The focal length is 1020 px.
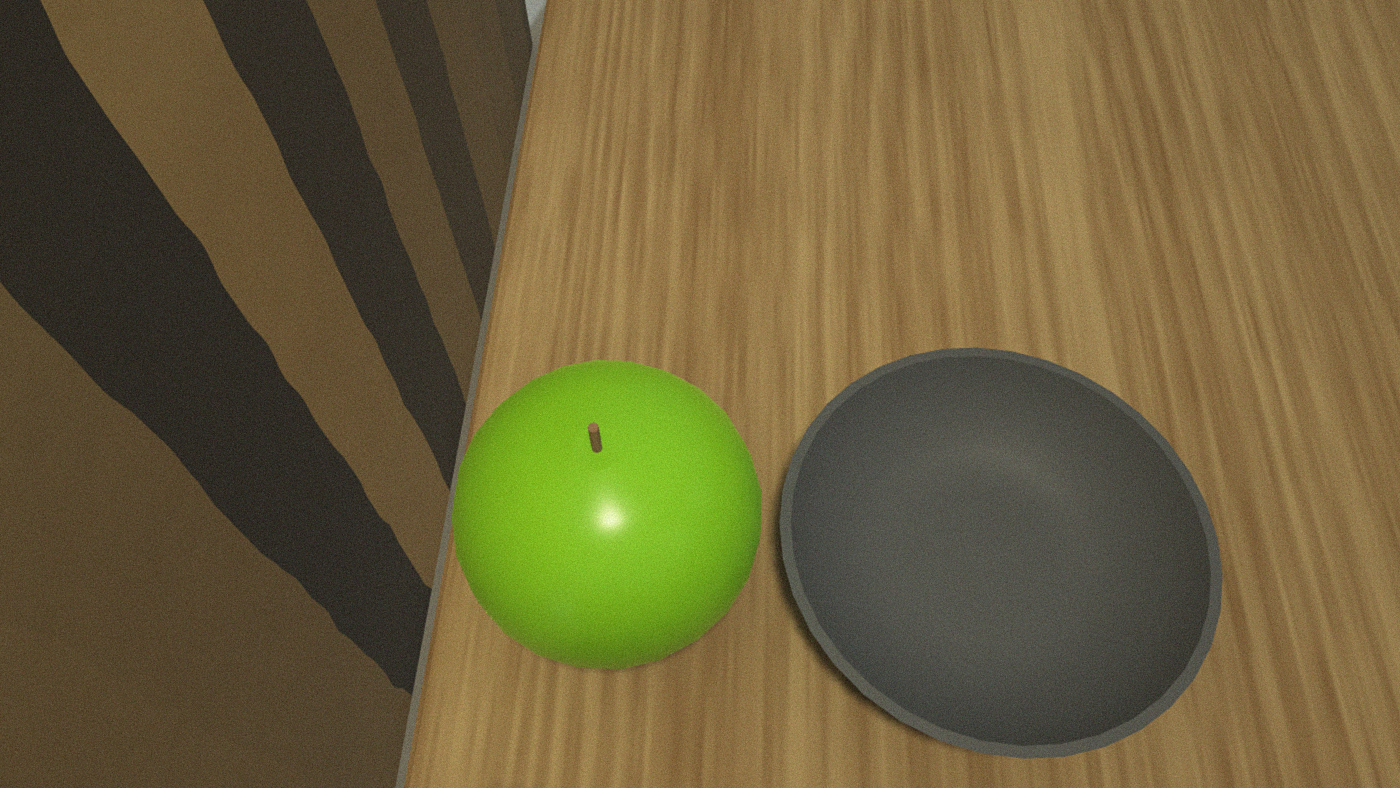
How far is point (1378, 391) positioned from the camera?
1.092 feet

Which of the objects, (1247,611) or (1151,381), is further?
(1151,381)

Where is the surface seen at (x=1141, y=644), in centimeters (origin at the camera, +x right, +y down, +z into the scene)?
(11.9, 6.8, 27.7)

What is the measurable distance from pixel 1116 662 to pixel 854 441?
0.305 ft

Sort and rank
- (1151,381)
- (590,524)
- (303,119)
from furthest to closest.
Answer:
(303,119) > (1151,381) > (590,524)

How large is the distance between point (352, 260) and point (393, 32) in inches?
8.19

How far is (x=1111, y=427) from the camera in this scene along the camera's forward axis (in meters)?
0.300

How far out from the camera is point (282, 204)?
25.31 inches

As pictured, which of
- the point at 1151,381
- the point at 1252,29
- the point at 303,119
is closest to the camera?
the point at 1151,381

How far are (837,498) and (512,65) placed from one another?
111.5cm

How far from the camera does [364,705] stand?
83.4 centimetres

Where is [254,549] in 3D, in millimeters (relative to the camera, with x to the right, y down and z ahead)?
(-271, 95, 624)

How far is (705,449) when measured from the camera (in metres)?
0.246

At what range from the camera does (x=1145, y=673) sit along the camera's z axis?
0.880 ft

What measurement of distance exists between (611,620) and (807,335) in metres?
0.140

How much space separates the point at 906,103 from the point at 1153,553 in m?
0.197

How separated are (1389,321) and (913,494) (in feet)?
0.595

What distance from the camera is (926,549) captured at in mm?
301

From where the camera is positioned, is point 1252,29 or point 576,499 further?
point 1252,29

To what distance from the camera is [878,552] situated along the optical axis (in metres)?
0.301

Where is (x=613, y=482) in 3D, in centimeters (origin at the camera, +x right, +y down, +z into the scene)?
(-2.0, 2.0, 23.5)

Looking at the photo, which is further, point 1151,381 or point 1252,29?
point 1252,29

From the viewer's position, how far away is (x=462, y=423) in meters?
1.112
